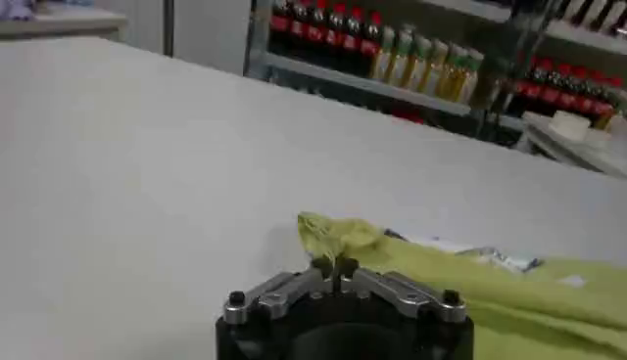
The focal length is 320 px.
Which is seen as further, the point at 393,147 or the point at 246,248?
the point at 393,147

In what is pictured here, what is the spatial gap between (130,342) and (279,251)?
0.112 metres

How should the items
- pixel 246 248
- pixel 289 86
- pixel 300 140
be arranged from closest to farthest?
1. pixel 246 248
2. pixel 300 140
3. pixel 289 86

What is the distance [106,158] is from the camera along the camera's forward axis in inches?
11.96

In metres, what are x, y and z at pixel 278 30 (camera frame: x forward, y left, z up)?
(1.282, 0.143, 0.610)

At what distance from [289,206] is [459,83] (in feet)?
4.073

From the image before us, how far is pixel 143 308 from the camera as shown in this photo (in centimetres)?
18.4

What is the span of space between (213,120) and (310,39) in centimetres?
97.8

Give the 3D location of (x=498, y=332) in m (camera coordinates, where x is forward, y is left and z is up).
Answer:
(0.228, -0.130, -0.105)

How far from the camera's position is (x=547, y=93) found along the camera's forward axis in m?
1.289

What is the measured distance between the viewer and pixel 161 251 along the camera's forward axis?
223 mm

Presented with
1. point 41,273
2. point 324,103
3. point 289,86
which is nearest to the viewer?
point 41,273

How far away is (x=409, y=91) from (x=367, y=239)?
1.175 m

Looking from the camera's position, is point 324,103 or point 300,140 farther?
point 324,103

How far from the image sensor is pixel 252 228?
0.874 ft

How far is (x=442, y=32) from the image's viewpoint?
1511mm

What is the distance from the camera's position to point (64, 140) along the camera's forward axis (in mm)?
315

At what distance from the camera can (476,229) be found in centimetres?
35.0

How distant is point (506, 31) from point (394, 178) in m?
1.143

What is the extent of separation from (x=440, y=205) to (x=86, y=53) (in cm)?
64.2

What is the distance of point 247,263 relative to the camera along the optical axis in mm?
232

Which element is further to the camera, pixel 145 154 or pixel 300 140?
pixel 300 140

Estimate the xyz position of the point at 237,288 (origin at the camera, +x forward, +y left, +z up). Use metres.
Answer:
(0.211, 0.050, -0.068)
